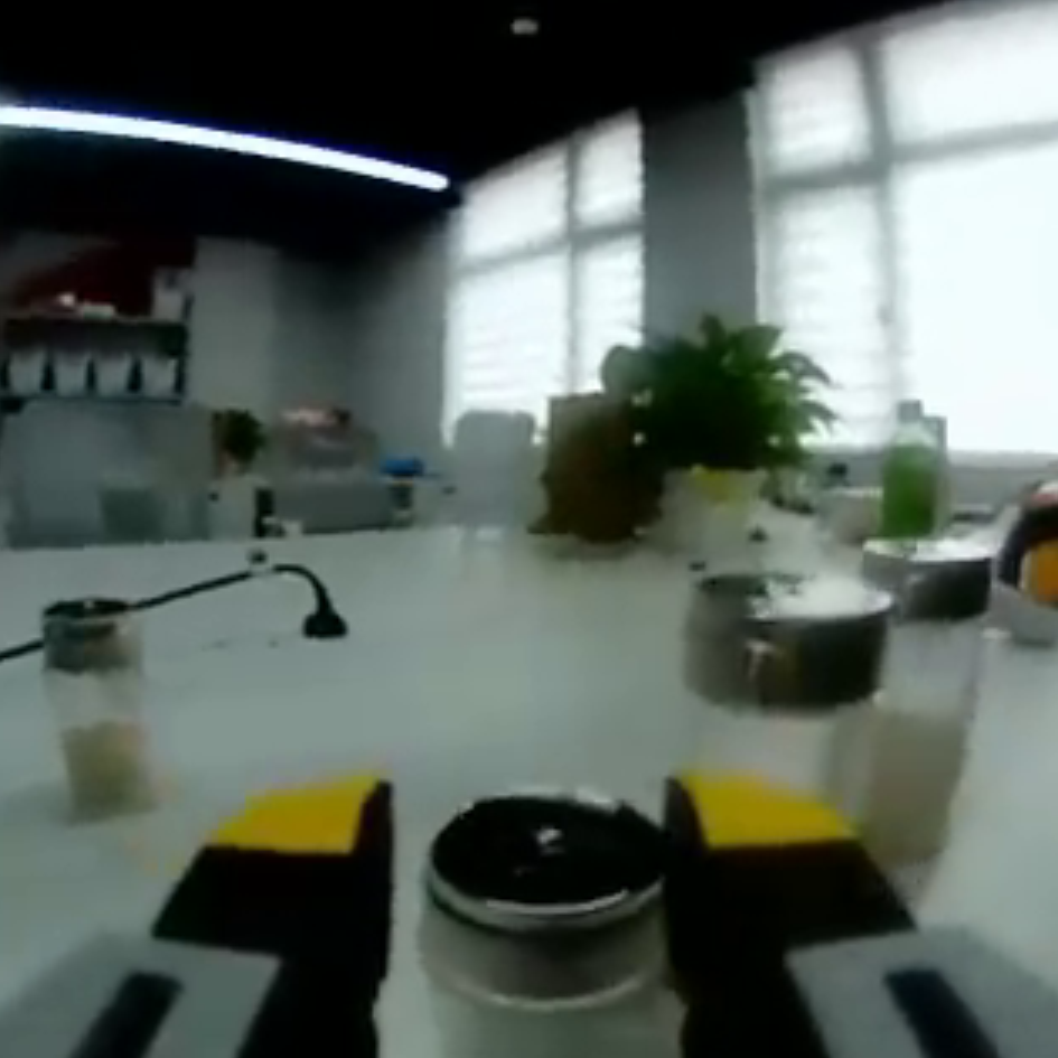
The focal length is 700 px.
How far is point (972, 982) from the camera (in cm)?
4.9
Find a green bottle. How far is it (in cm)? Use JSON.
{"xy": [911, 471], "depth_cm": 62.8}
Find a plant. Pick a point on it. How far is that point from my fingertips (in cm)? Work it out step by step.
Where the fingertips would meet: at (518, 741), depth: about 12.4 cm
Plant: at (720, 398), depth: about 98.5 cm
Ahead = object depth - fingertip depth = 98.5 - 12.4 = 86.1 cm
Right of the fingertips: about 27.4 cm
Down from the fingertips: about -15.6 cm
Distance = sqrt(ahead^2 + right^2 + down^2) = sqrt(86.1^2 + 27.4^2 + (-15.6)^2) = 91.7 cm
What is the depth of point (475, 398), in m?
4.395
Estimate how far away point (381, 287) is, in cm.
531.1
